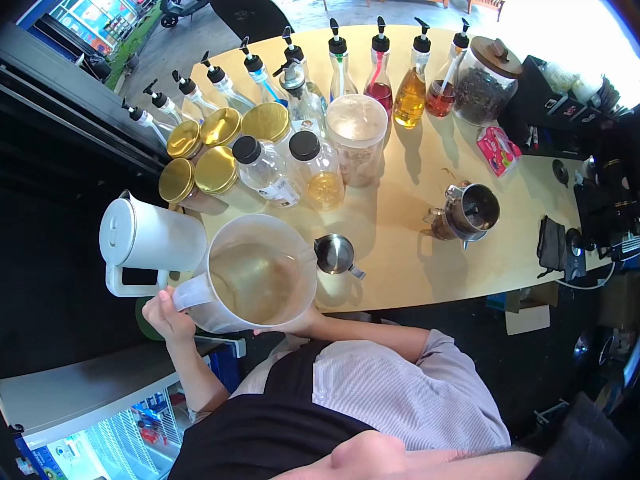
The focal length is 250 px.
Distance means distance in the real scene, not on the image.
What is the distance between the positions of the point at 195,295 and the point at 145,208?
255 millimetres

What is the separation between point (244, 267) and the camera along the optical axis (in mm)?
450

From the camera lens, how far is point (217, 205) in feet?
1.73

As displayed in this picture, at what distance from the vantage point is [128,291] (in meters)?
0.35

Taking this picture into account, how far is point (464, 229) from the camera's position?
350 millimetres

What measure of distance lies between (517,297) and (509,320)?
0.14 metres

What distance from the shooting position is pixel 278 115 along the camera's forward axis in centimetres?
38.3

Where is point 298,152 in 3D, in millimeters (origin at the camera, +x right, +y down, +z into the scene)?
(-28, -117, 313)

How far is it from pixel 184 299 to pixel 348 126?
311mm

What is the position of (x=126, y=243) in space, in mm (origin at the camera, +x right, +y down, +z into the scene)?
(-333, 4, 328)

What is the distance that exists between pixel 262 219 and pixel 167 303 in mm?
174

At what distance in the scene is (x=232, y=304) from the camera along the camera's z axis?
0.47 meters

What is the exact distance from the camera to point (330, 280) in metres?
0.51

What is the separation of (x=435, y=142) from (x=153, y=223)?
0.64 metres

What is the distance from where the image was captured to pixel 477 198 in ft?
1.18

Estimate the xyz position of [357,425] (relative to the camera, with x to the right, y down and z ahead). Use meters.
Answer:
(0.038, 0.176, 0.183)

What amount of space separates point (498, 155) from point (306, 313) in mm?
548

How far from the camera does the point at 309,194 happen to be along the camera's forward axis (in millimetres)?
517
